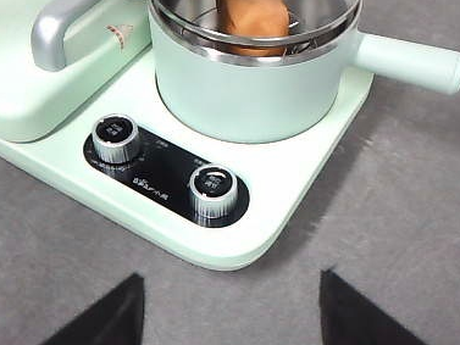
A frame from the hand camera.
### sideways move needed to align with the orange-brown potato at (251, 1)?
right: 15 millimetres

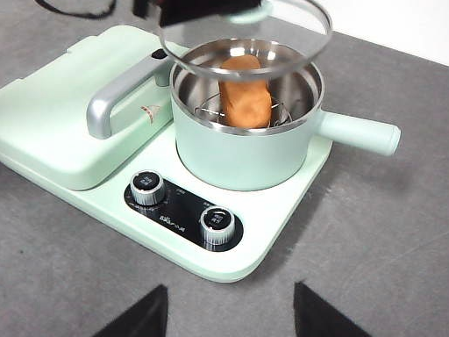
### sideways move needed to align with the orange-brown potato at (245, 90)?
right: 15 millimetres

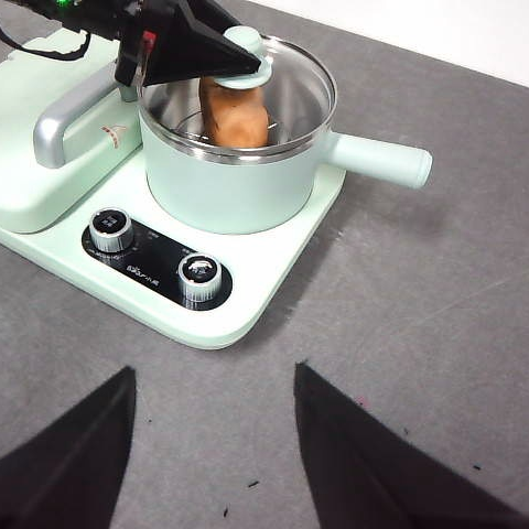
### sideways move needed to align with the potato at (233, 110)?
right: 15 millimetres

